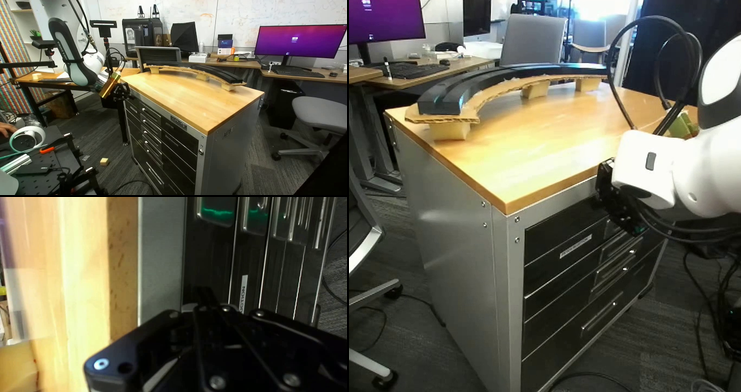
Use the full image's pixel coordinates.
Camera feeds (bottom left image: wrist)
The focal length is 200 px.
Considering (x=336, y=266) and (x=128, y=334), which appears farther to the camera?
(x=336, y=266)

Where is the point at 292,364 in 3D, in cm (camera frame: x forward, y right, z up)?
(7.8, 4.6, -2.8)

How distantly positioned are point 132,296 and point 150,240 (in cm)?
3.5

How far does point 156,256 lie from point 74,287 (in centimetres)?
6.6

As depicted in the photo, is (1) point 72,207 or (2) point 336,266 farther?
(2) point 336,266

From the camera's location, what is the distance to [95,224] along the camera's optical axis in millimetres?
108

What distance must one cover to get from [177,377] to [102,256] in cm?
7.2

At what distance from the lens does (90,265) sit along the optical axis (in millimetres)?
118

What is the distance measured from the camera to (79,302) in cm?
13.7

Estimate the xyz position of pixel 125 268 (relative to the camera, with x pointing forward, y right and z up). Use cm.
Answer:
(11.0, -2.8, 1.3)

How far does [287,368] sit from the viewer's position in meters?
0.076

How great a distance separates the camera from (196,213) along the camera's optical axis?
5.49 inches

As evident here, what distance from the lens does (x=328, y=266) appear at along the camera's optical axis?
731mm

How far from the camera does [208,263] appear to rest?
0.156 metres

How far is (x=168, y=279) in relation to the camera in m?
0.132

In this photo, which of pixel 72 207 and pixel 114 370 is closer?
pixel 114 370

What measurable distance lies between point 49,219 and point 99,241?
0.298 feet
